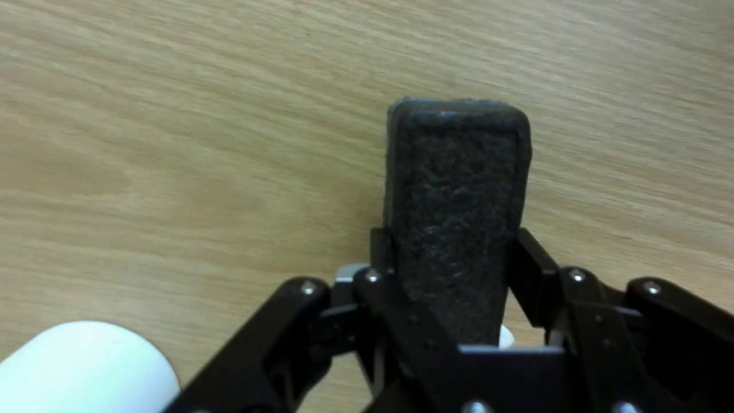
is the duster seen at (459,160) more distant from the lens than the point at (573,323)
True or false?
true
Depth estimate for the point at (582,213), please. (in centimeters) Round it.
21cm
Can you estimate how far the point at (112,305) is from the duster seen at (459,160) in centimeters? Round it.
20cm
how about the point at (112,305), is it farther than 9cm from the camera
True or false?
true
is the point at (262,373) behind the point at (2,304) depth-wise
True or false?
false
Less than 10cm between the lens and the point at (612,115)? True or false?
false
